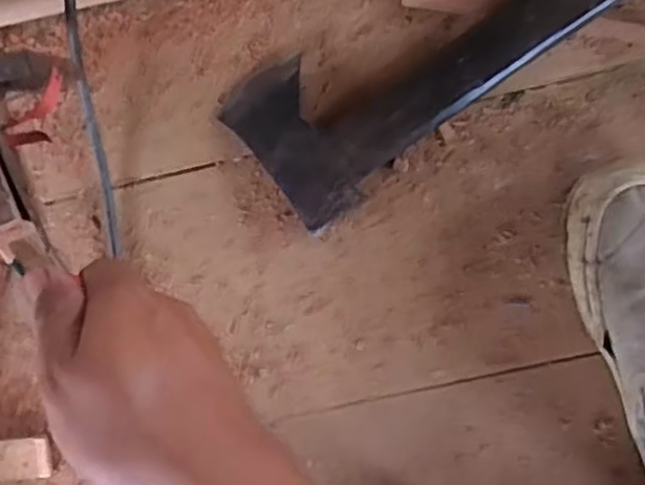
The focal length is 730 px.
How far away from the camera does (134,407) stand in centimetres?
27.0

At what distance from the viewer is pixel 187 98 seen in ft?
1.69

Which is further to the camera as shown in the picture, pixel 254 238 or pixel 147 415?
pixel 254 238

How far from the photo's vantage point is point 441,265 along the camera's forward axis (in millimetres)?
518

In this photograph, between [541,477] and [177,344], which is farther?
[541,477]

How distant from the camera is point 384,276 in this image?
0.52m

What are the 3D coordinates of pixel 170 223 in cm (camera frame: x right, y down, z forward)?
(-10.9, -1.4, 51.8)

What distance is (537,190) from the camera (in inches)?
20.22

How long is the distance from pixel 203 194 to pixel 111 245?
7.6 centimetres

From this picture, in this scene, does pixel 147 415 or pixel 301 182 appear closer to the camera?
pixel 147 415

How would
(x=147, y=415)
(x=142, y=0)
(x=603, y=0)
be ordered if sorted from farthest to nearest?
(x=142, y=0) > (x=603, y=0) > (x=147, y=415)

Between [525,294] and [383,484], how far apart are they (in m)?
0.17

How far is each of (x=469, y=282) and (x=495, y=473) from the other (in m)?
0.13

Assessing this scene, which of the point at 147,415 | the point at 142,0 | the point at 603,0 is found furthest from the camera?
the point at 142,0

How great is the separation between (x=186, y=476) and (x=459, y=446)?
0.958 ft

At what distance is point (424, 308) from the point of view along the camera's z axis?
51.9 centimetres

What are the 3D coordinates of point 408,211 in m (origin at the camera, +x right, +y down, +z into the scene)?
(0.061, -0.022, 0.517)

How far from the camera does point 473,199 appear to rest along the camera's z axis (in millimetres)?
513

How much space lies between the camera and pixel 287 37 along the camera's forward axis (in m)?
0.51

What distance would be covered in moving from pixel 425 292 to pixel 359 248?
0.06 m

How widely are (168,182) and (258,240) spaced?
0.08 metres

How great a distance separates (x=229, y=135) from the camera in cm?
51.6

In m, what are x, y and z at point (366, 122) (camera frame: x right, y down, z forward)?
(0.030, -0.082, 0.492)
